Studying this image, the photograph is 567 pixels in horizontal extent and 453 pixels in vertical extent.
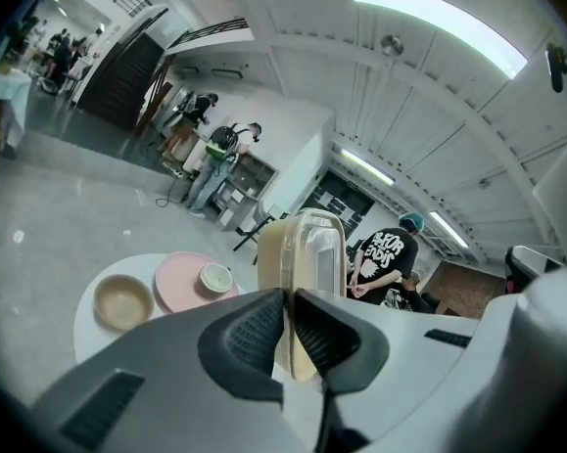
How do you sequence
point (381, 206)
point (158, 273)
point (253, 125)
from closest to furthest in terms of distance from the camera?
point (158, 273) < point (253, 125) < point (381, 206)

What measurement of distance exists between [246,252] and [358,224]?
3914 mm

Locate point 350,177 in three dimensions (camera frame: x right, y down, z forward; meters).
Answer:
(2.167, -1.584, 4.430)

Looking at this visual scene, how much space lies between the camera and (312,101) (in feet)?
8.043

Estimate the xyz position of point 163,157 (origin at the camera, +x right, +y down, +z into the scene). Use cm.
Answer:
(-248.9, -139.4, 239.4)

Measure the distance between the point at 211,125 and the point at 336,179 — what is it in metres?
4.268

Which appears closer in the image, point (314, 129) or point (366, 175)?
point (314, 129)

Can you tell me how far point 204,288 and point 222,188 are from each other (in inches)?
116.21

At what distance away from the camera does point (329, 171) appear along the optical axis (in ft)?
16.498

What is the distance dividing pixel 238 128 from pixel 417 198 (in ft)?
12.801

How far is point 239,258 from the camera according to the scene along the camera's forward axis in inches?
84.11

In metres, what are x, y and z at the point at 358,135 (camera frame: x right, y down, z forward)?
(1.615, -1.943, 2.648)

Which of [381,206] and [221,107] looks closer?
[221,107]

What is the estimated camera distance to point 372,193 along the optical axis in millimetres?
4263

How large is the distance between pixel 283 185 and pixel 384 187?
10.061ft

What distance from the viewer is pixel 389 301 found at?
53.82 inches

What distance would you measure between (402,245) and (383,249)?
0.162 meters

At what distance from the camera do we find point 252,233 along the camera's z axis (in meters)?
2.119

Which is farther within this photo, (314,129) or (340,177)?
(340,177)

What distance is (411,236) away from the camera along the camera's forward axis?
1.055 meters

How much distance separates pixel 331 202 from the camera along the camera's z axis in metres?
5.012

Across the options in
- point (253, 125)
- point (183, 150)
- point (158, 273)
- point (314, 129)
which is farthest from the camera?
point (183, 150)

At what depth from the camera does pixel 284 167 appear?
2.575m
